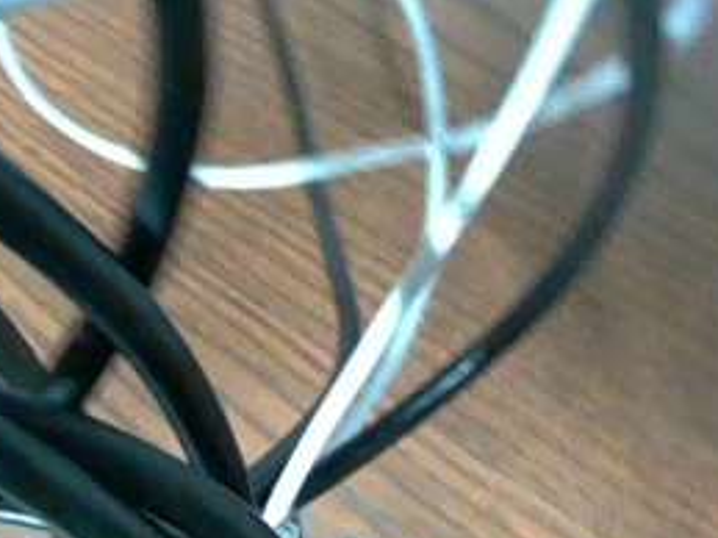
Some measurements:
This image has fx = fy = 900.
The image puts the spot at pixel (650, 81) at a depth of 29 cm.
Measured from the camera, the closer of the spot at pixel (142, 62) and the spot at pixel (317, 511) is the spot at pixel (317, 511).
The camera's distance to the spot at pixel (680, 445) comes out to 26 cm.
